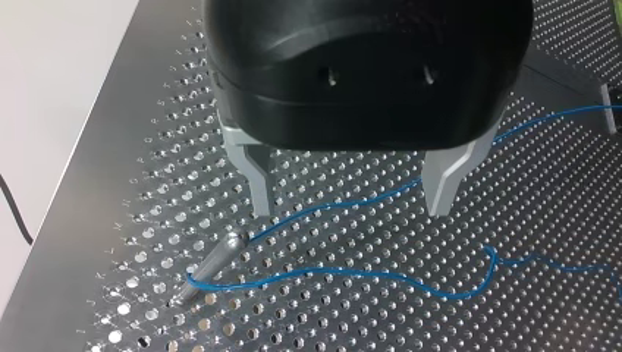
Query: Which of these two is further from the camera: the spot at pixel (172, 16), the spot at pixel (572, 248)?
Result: the spot at pixel (572, 248)
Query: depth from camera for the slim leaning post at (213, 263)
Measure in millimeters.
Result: about 255 millimetres
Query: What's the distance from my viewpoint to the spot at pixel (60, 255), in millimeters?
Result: about 326 millimetres
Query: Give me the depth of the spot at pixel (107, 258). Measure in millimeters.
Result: about 338 millimetres
